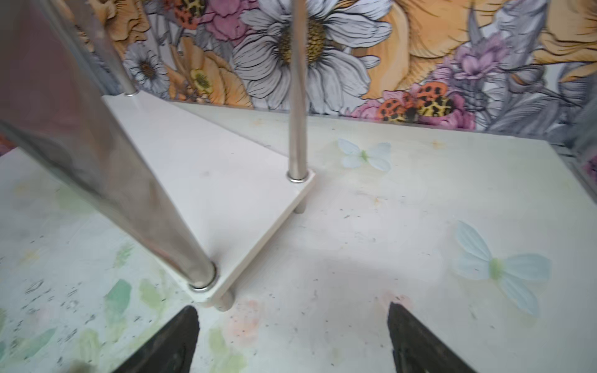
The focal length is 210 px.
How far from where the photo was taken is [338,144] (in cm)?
42.4

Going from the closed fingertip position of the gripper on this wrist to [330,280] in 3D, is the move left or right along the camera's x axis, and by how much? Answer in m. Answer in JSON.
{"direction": "right", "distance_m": 0.048}

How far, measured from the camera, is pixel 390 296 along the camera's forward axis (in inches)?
9.63

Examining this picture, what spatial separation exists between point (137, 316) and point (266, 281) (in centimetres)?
15.4

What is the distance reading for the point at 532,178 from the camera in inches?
13.59

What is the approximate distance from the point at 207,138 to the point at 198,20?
11.89 inches

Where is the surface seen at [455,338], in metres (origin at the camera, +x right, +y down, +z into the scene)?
(0.170, 0.137, 0.217)

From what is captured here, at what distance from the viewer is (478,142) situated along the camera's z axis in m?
0.409

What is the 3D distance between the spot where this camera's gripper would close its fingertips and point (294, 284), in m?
0.173

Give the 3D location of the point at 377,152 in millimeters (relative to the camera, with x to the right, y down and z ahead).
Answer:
(163, -80, 404)

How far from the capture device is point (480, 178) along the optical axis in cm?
35.1

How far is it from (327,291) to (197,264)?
0.154m

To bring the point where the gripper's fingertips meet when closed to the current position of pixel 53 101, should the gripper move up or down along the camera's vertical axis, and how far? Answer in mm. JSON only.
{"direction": "up", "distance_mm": 85}

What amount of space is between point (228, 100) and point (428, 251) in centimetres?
57.0

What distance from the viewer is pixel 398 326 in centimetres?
8.2

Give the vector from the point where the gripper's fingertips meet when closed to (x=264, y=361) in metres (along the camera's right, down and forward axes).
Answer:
(-0.028, 0.107, 0.120)

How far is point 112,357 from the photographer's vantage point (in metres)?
0.222

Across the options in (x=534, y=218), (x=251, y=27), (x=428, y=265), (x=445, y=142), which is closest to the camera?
(x=428, y=265)

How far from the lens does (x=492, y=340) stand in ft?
0.703

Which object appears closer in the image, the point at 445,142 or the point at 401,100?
the point at 445,142

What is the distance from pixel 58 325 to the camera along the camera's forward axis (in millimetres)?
244

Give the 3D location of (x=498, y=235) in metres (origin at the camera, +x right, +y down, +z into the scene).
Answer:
(0.283, 0.049, 0.287)

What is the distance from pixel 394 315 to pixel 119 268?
1.127 ft

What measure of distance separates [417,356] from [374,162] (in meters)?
0.353

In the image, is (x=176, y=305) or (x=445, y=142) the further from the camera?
(x=445, y=142)

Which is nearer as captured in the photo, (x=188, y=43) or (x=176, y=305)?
(x=176, y=305)

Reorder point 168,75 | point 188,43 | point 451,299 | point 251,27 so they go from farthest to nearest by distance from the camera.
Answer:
point 168,75
point 188,43
point 251,27
point 451,299
